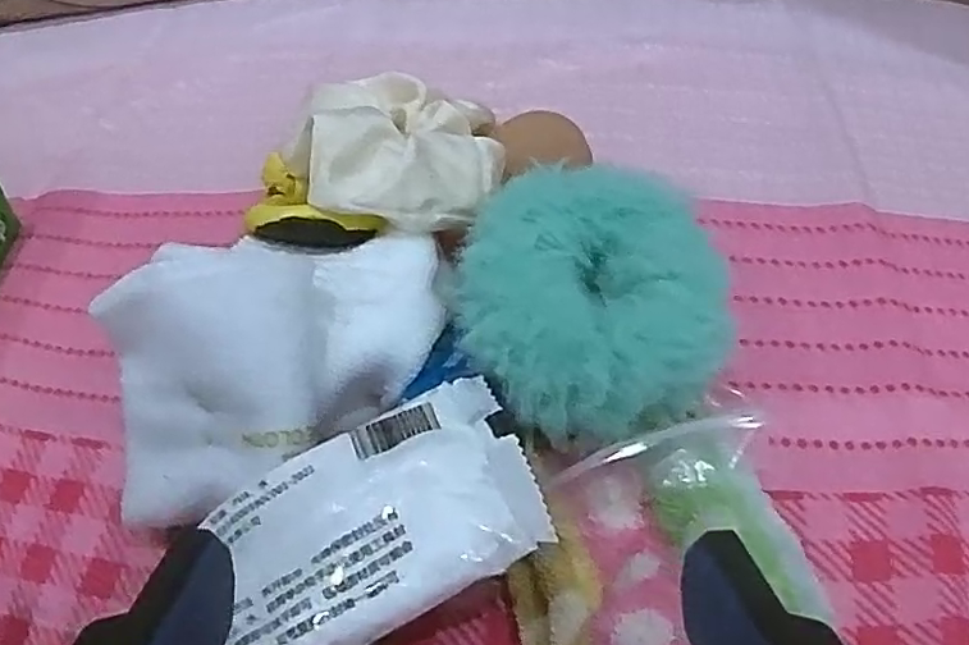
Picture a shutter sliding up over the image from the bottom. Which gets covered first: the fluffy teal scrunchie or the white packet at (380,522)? The white packet
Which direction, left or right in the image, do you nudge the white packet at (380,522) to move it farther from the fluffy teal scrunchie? Left
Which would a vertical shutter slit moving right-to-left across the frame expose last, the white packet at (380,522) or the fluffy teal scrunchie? The white packet
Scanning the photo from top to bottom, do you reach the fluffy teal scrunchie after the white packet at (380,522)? No
